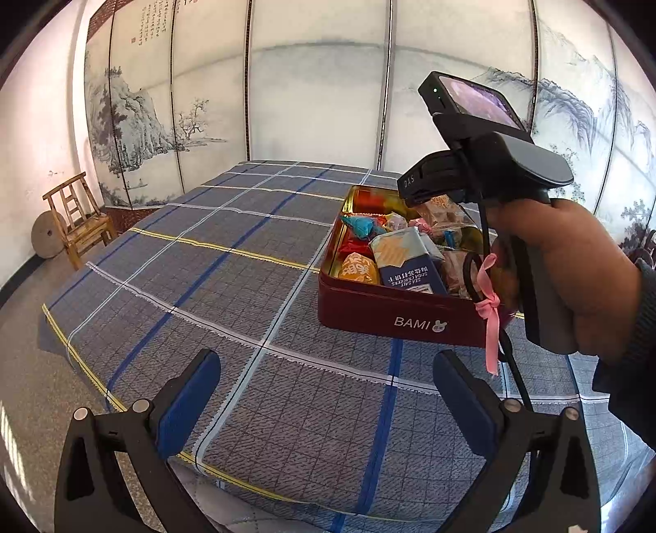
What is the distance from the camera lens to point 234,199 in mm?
440

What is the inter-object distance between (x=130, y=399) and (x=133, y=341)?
6.2 centimetres

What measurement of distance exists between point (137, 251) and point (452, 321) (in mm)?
399

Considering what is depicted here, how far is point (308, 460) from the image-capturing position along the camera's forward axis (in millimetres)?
124

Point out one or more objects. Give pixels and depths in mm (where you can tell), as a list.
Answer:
- dark red BAMI tin [394,320]: 193 mm
- blue cracker box [410,267]: 232 mm
- wooden chair [80,217]
- painted folding screen [287,90]: 684 mm

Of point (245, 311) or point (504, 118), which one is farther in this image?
point (245, 311)

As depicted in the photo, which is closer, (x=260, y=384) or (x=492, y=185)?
(x=492, y=185)

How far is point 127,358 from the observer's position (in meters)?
0.162

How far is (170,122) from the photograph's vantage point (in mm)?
892

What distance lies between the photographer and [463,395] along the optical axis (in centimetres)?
7.3

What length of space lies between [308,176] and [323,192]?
0.126 m

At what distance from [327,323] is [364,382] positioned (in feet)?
0.196

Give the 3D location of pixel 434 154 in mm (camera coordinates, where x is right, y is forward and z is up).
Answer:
(75, 149, 86)

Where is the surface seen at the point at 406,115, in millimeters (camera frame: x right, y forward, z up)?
(254, 649, 519)

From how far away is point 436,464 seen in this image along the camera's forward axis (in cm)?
11.9

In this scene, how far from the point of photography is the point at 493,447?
4.9 centimetres

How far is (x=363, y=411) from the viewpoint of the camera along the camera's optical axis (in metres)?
0.153

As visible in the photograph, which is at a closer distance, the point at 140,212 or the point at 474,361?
the point at 474,361
